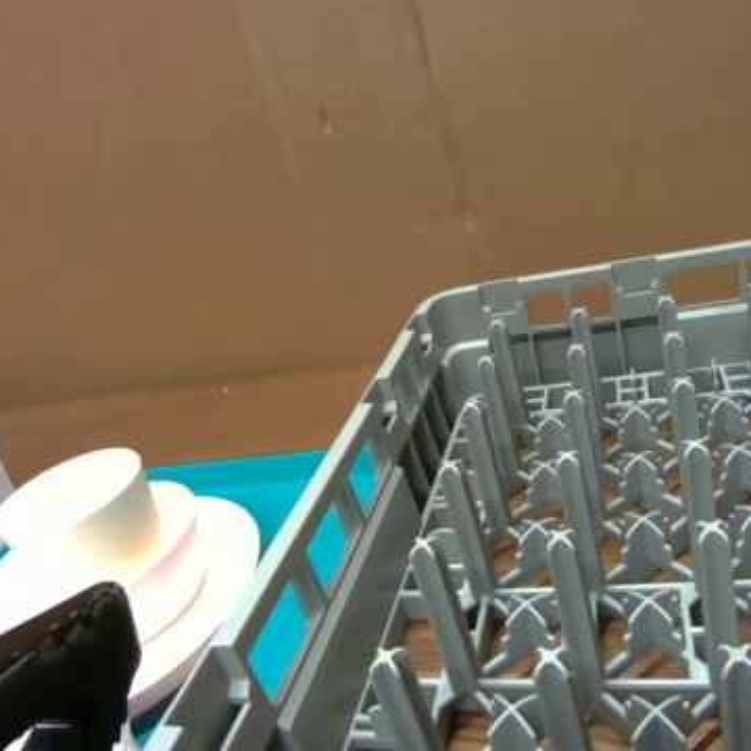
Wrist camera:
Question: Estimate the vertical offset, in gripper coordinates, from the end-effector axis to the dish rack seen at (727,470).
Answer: down by 5.0 in

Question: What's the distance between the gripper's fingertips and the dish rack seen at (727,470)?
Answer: 12.0 in

